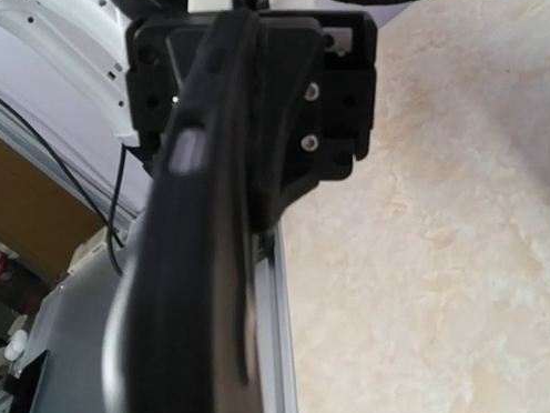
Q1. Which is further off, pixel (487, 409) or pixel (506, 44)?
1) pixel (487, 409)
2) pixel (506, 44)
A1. 2)

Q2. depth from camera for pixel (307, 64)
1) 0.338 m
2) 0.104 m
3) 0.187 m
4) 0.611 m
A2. 3)

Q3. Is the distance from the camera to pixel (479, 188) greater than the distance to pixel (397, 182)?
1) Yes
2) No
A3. 2)

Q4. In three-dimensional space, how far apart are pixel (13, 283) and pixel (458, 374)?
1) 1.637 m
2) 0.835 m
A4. 2)

